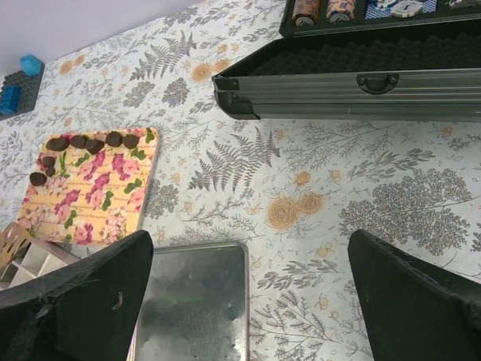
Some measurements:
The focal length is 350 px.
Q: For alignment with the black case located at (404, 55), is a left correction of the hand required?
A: No
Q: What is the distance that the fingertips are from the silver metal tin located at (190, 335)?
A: Approx. 37.3cm
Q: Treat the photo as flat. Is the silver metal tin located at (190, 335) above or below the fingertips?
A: Below
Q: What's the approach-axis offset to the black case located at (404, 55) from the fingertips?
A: Approx. 30.3cm
